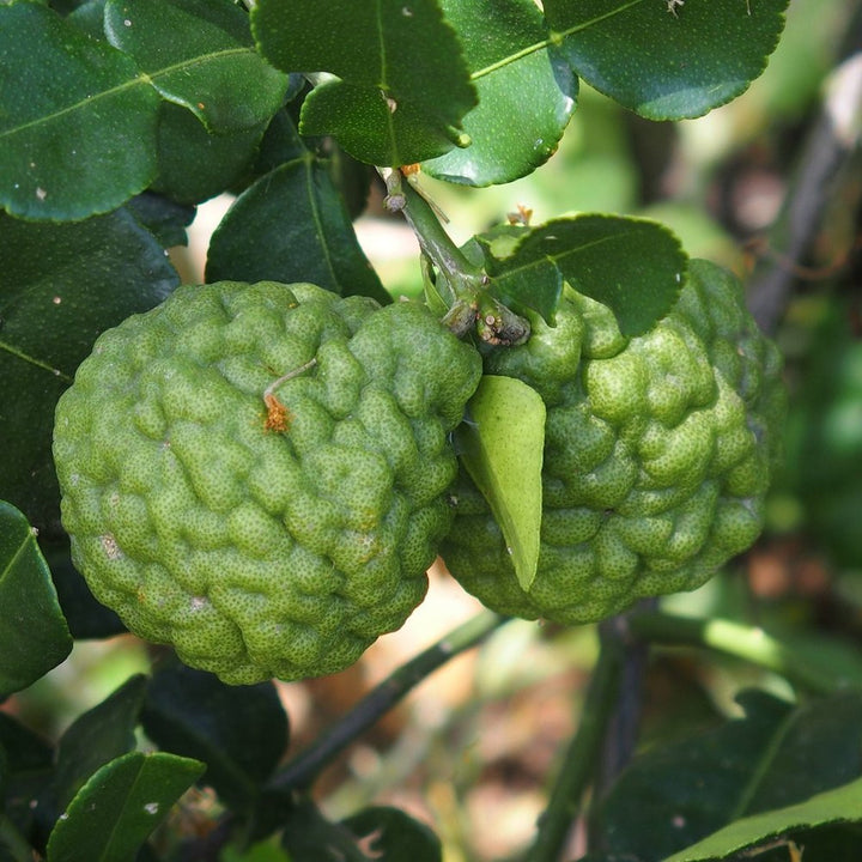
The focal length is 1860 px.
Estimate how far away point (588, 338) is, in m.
0.28
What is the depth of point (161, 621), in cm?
26.4
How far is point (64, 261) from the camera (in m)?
0.29
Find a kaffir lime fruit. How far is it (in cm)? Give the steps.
Pixel: (262, 473)
Edge pixels: (90, 581), (471, 347)
Span in pixels = √((471 − 90)² + (581 − 347)²) = 447 px
Real span ≈ 6.3 cm
Depth = focal length × real span / span in pixels = 1860 × 6.3 / 447 = 26.2 cm
